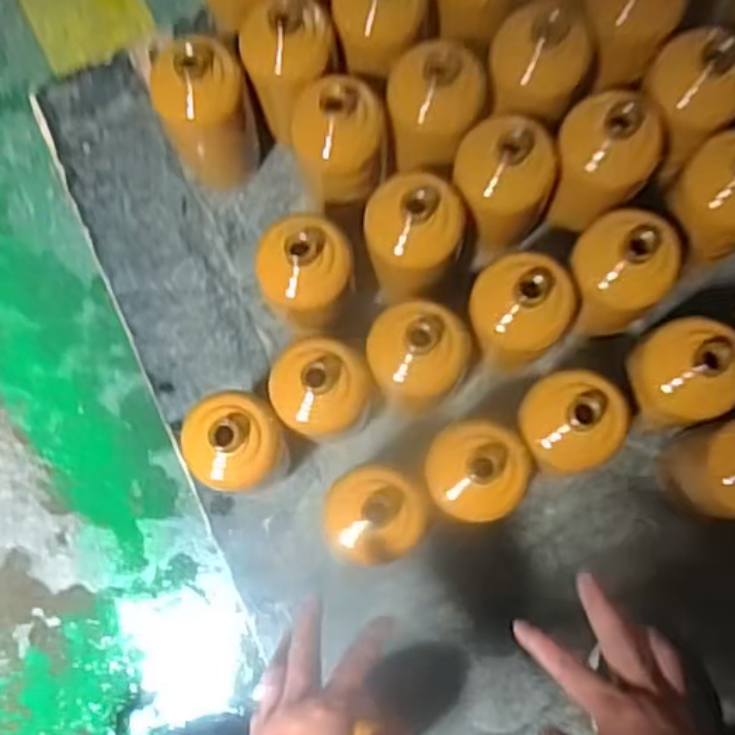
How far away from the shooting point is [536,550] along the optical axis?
83.7 centimetres

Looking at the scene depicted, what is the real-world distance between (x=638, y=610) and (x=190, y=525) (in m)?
0.474

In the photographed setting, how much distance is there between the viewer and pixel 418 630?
0.824 m

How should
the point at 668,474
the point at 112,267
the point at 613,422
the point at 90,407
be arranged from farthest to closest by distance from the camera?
the point at 90,407, the point at 112,267, the point at 668,474, the point at 613,422

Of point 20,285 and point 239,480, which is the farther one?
point 20,285

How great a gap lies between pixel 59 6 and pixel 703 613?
967 millimetres

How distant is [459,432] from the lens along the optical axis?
70.2cm

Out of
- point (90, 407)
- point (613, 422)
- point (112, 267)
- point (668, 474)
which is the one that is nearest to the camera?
point (613, 422)

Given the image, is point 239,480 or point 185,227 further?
point 185,227

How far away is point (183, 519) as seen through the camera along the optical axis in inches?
37.76

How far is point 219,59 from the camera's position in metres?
0.743

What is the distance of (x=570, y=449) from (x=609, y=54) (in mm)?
349

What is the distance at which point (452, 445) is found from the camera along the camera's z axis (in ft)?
2.287

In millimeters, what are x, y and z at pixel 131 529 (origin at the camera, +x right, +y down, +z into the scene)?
(-265, 182, 954)

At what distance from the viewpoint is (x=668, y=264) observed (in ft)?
2.334

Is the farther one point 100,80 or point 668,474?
point 100,80

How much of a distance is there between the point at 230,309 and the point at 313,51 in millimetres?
259

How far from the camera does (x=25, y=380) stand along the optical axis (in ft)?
3.201

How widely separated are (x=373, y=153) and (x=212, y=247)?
218 mm

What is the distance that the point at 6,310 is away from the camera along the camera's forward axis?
99.6 centimetres

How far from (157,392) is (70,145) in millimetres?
273

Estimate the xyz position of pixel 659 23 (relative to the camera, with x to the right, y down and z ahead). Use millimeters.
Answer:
(238, -281, 761)

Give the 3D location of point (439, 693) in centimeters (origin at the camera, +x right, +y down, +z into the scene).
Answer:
(6.4, 29.3, 77.5)
